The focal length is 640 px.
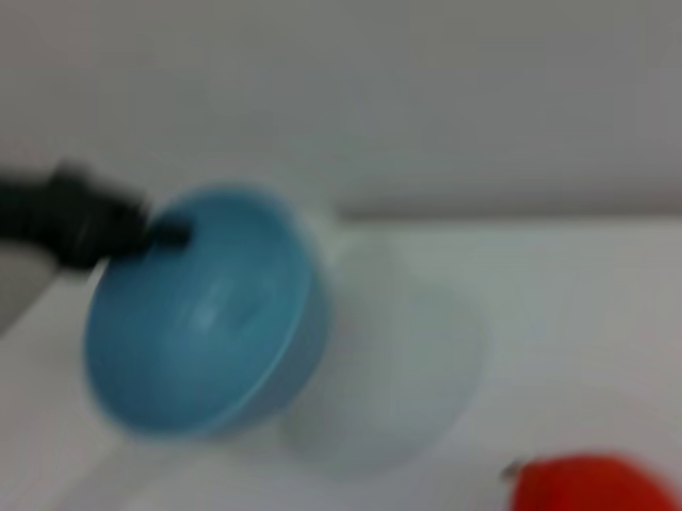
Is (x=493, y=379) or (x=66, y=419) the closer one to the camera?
(x=493, y=379)

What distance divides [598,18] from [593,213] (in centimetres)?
14.3

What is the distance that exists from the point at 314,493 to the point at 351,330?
11.6cm

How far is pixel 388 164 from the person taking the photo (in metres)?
0.464

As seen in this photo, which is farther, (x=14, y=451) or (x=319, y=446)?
(x=14, y=451)

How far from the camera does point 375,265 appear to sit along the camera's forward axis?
486 mm

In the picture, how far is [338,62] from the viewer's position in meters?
0.397

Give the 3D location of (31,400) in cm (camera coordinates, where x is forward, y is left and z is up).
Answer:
(57.0, 27.7, -12.6)

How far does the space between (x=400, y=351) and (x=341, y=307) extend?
0.074 m

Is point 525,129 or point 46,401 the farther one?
point 46,401

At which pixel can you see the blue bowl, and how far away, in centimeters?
[204,320], 39.6 centimeters

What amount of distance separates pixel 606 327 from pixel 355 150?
8.35 inches

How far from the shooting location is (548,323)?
37.6cm

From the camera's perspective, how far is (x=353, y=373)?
422 millimetres

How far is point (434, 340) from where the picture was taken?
0.408m

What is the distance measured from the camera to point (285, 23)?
1.259ft

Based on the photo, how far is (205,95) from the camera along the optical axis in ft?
1.573

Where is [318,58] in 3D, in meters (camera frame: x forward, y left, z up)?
(0.402, 0.019, 0.124)
